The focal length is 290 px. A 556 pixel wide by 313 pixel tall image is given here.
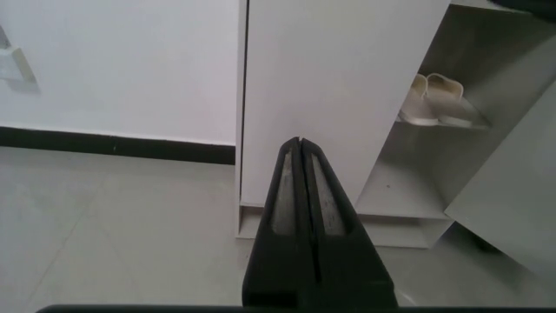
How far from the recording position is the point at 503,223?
542 millimetres

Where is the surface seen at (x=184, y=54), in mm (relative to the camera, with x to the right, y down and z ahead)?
(-207, -237, 638)

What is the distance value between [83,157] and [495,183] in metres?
0.988

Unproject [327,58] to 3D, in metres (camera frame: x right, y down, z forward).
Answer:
(0.066, -0.132, 0.372)

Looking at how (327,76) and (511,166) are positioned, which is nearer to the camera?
(327,76)

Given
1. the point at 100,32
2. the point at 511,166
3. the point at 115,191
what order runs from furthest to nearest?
the point at 115,191
the point at 100,32
the point at 511,166

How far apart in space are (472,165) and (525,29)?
0.829 feet

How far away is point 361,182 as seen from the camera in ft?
1.737

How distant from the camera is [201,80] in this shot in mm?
678

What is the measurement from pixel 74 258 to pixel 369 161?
63.2 centimetres

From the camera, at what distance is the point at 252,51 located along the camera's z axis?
362mm

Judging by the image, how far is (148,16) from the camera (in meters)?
0.589

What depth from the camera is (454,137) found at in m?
0.638

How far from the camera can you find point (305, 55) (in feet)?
1.206

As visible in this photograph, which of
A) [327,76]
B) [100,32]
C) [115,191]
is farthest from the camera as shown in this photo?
[115,191]

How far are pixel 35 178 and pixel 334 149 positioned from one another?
76.9 centimetres

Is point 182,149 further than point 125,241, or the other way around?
point 182,149

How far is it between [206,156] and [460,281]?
71.8cm

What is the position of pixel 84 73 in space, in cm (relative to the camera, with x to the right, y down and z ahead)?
(-45.3, -20.4, 66.7)

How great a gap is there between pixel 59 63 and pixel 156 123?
0.244 m

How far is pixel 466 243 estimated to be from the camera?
74.7 centimetres

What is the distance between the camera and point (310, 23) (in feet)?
1.124

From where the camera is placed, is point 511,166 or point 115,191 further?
point 115,191
